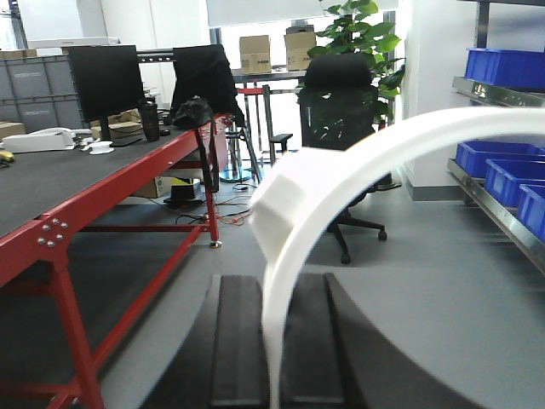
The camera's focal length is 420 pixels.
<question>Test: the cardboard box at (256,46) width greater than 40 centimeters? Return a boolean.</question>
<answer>false</answer>
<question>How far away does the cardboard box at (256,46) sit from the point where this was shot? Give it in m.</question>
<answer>3.377 meters</answer>
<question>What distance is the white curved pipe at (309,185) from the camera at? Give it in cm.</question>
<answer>9.2 centimeters</answer>
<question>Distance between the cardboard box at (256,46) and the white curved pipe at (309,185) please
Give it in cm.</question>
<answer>348.3 centimeters</answer>
